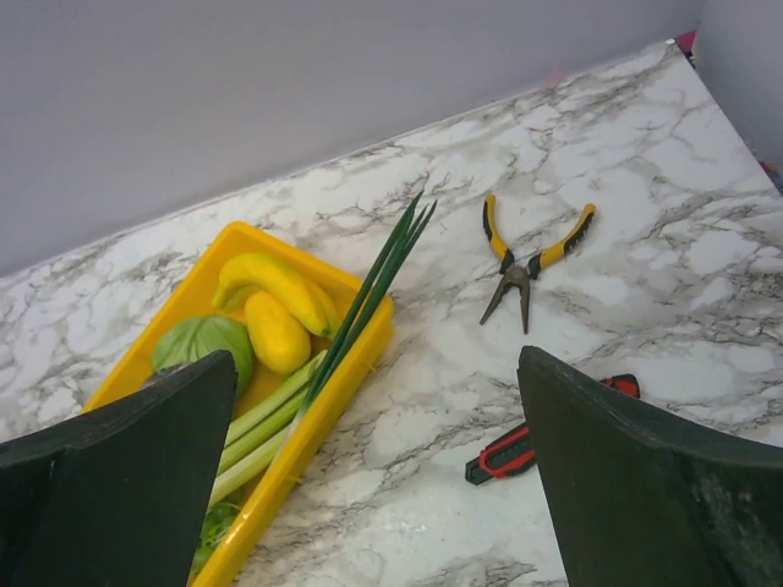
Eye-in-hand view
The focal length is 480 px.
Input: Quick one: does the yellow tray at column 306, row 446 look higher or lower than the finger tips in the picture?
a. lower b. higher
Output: a.
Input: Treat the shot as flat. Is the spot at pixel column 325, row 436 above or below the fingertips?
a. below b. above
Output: a.
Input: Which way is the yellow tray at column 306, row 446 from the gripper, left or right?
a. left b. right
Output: a.
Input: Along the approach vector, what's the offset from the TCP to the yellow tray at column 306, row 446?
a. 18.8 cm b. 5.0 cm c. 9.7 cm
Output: c.
